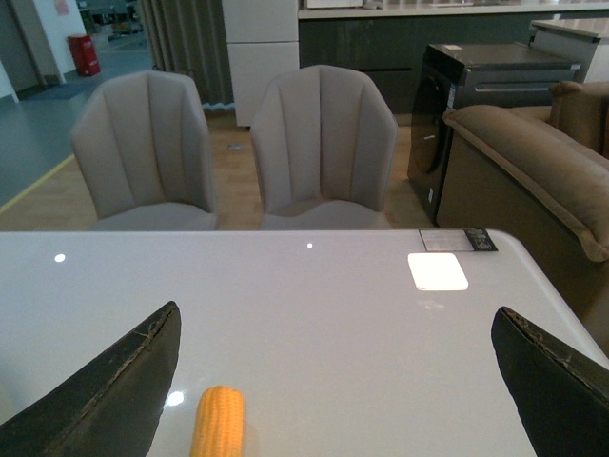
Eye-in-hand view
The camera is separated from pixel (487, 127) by 144.5 cm.
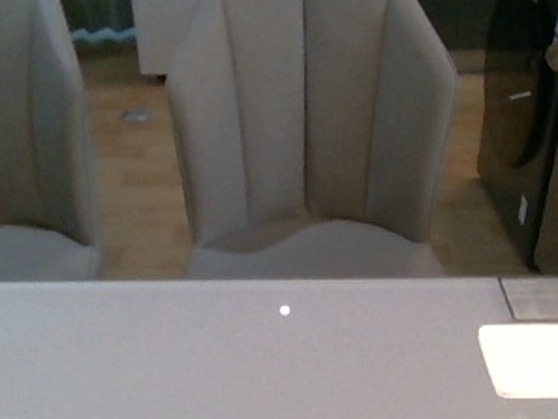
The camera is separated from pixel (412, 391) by 62.9 cm.
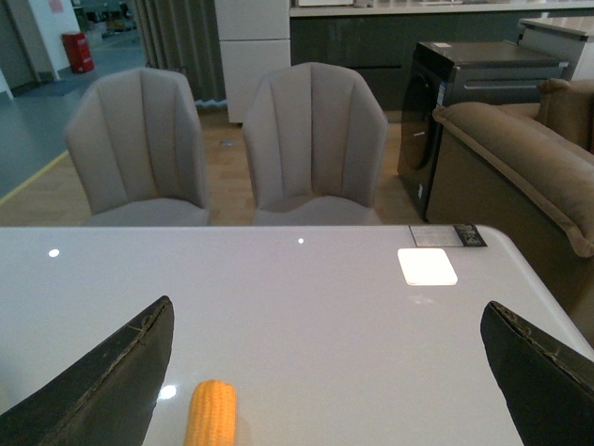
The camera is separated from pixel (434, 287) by 62.8 cm.
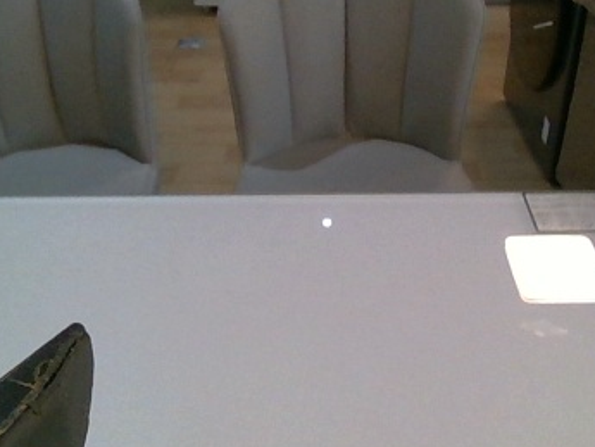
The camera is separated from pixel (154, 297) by 65.3 cm.
